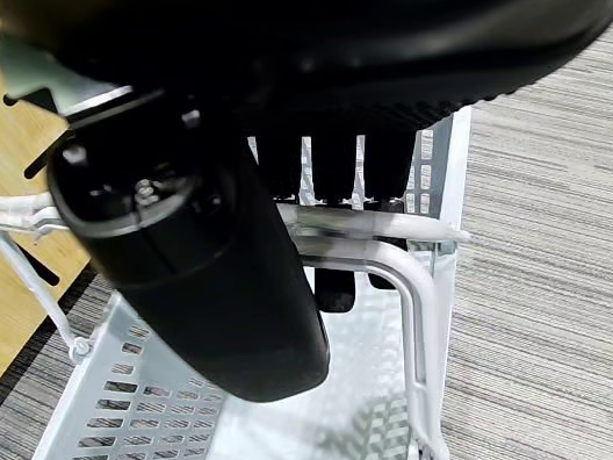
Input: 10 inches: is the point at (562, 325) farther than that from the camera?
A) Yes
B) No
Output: A
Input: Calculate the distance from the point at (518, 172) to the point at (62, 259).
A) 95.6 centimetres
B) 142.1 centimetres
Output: A
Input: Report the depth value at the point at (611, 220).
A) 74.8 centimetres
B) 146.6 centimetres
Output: A
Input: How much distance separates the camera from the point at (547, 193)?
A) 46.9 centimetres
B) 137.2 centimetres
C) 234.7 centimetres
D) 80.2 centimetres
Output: D
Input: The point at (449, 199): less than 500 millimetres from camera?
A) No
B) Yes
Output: B
